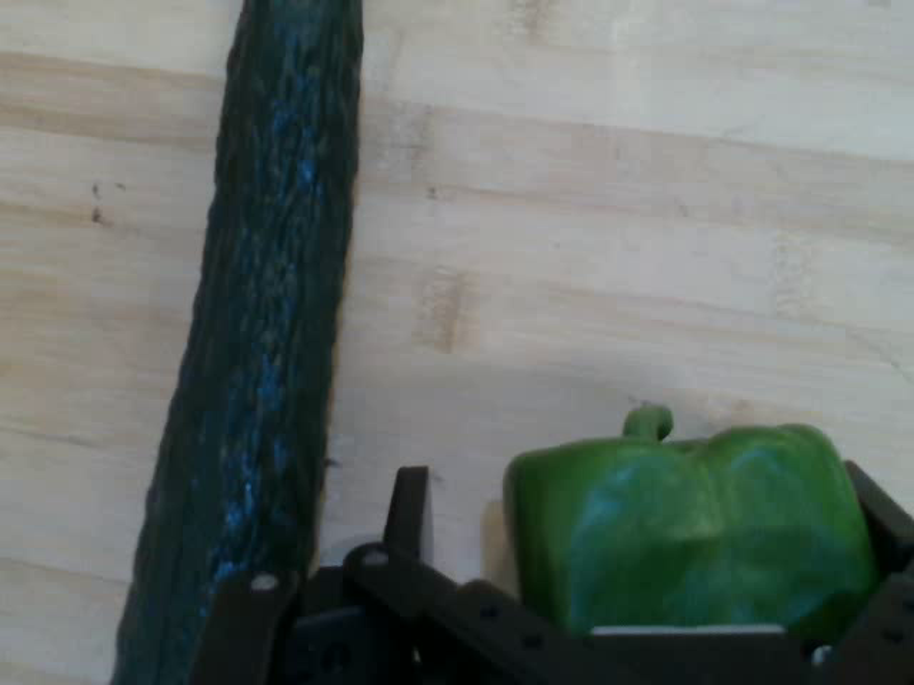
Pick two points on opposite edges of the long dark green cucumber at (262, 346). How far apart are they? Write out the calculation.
True size ≈ 3.3 cm
Edges: (191, 333), (334, 361)
Apparent size = √((334 - 191)² + (361 - 333)²) = 146 px
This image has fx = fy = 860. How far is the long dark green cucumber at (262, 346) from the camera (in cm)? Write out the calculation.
Distance from the camera = focal length × true size / apparent size = 860 × 3.3 / 146 = 19.4 cm
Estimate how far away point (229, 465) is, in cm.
17.8
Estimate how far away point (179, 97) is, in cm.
25.3
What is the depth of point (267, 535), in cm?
17.4
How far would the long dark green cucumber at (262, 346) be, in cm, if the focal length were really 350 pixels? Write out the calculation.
Distance from the camera = focal length × true size / apparent size = 350 × 3.3 / 146 = 7.9 cm
